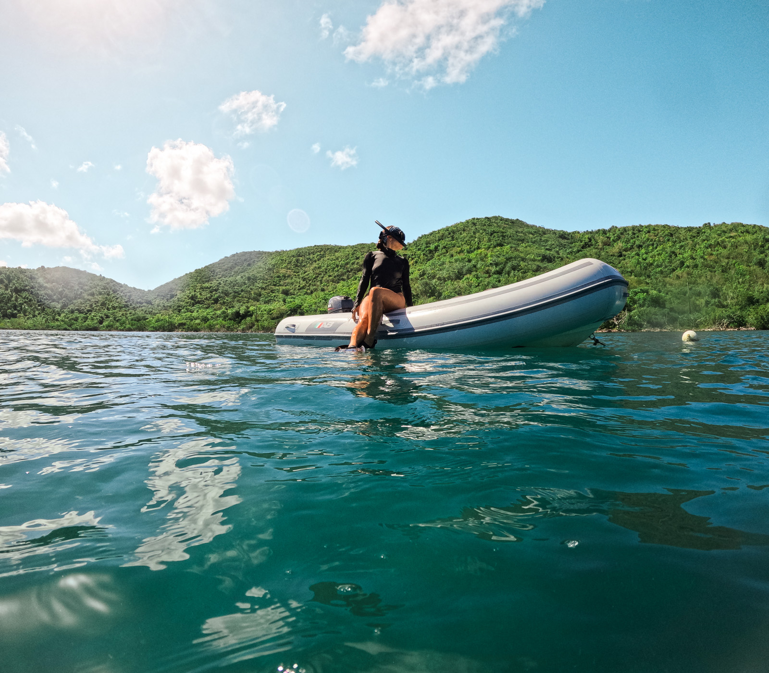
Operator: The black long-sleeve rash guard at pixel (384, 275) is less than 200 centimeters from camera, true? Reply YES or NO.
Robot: NO
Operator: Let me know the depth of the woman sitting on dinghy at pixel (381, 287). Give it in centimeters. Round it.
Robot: 453 centimeters, roughly.
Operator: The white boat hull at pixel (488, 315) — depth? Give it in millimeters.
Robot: Roughly 4197 millimeters from the viewpoint.
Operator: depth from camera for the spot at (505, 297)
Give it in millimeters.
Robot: Looks like 4193 millimeters.
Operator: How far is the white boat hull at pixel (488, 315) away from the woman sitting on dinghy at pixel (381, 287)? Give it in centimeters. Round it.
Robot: It's about 103 centimeters.
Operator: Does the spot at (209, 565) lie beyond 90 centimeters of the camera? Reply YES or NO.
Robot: YES
